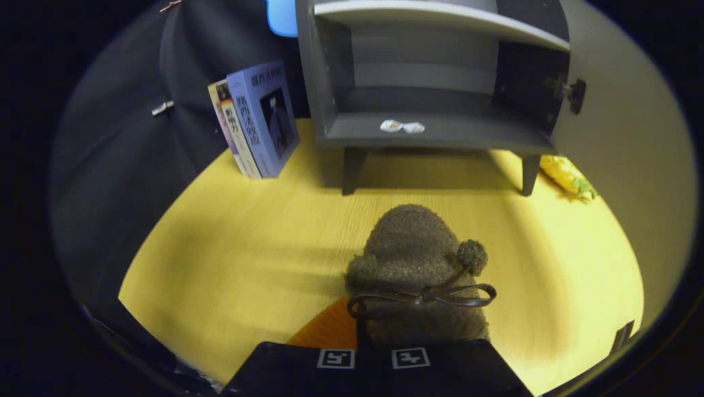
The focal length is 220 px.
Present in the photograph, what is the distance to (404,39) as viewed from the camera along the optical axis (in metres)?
0.352

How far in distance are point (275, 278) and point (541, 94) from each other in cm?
49.2

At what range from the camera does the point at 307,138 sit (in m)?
0.522

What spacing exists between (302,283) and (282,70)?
452 mm

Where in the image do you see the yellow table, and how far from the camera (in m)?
(234, 265), 0.271 m

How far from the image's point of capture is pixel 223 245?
29.8 cm

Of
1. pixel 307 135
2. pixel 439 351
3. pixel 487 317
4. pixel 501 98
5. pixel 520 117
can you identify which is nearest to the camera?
pixel 439 351

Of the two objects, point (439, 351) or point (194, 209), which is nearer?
point (439, 351)

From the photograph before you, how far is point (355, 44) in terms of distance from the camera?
0.377 metres

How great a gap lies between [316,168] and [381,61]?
30.8 cm

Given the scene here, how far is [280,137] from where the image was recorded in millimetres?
418

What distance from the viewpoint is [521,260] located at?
22.4 cm

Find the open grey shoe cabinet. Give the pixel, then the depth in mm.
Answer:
(432,128), 253 mm

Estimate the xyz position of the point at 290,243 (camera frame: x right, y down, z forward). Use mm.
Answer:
(-84, 70, 293)

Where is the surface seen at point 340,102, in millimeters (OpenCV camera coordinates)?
(-22, -170, 317)

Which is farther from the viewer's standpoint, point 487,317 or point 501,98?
point 501,98

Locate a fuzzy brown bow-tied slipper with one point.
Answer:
(415,265)

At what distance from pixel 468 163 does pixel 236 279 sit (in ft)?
1.476

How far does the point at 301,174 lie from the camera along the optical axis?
0.408m

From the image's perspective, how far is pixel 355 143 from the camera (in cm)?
25.6
